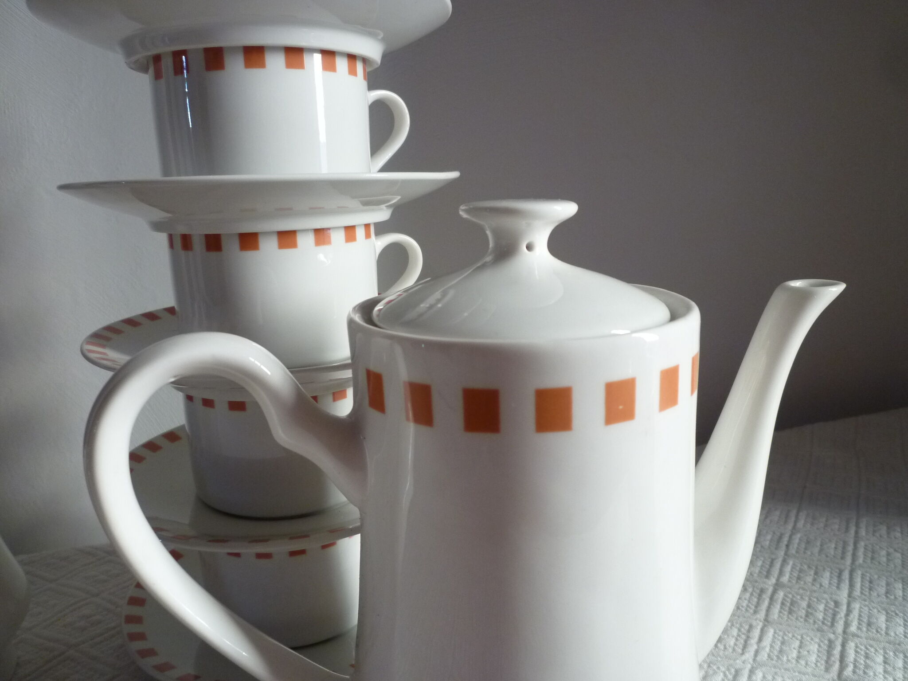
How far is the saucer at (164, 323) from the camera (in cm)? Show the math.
Opposite edges: (101, 327), (349, 378)
Real size ≈ 10.9 cm
Size in the image = √((349 − 101)² + (378 − 327)²) = 253 px
Focal length ≈ 660 px
Depth = focal length × real size / size in the image = 660 × 10.9 / 253 = 28.4 cm
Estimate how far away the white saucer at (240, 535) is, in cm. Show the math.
Opposite edges: (134, 447), (338, 540)
Real size ≈ 10.0 cm
Size in the image = √((338 − 134)² + (540 − 447)²) = 224 px
Depth = focal length × real size / size in the image = 660 × 10.0 / 224 = 29.5 cm
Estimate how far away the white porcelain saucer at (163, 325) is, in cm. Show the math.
Opposite edges: (99, 328), (345, 378)
Real size ≈ 10.8 cm
Size in the image = √((345 − 99)² + (378 − 328)²) = 251 px
Depth = focal length × real size / size in the image = 660 × 10.8 / 251 = 28.4 cm
